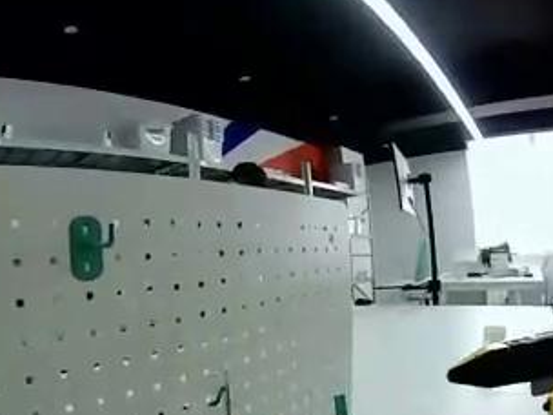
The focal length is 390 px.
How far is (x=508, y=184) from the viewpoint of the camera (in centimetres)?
487.2

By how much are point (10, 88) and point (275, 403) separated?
9.545 feet

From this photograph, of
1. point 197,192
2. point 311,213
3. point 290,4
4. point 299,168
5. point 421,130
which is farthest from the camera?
point 421,130

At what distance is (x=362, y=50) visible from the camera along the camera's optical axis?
3326 millimetres

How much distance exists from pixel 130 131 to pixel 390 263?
12.325ft

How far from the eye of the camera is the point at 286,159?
4.627 m

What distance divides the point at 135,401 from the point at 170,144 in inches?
103.71

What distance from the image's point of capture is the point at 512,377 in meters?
0.199

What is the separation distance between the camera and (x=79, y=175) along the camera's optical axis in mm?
244

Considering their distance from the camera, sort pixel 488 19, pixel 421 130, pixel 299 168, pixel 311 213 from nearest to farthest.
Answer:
pixel 311 213 → pixel 488 19 → pixel 299 168 → pixel 421 130

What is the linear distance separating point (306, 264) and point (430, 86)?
14.145ft

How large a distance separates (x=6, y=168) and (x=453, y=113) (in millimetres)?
5359

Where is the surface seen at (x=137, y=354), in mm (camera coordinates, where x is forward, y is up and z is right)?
(258, -108, -103)

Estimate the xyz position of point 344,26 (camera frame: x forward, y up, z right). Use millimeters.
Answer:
(2958, 1530, 609)

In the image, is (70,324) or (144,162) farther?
(144,162)

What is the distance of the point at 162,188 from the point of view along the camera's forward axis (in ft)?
0.987

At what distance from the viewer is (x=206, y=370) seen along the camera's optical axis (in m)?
0.310

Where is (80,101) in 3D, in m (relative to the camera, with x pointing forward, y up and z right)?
(2.703, 0.906, -1.499)

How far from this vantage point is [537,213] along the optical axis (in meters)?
4.565

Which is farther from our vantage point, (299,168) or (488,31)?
(299,168)

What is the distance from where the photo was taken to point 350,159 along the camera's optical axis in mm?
5080

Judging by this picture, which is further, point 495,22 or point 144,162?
point 495,22

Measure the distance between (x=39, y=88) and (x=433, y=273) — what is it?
9.854 ft
